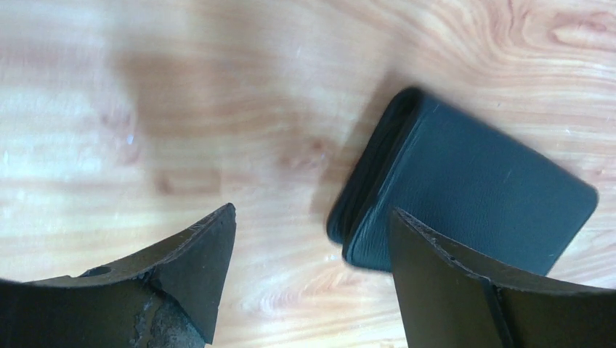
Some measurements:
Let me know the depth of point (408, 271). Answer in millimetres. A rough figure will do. 115mm
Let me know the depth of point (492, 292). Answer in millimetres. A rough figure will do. 63mm
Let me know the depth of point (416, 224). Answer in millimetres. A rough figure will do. 119mm
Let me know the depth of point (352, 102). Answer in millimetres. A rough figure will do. 162mm
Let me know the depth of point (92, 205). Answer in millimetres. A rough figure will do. 142mm
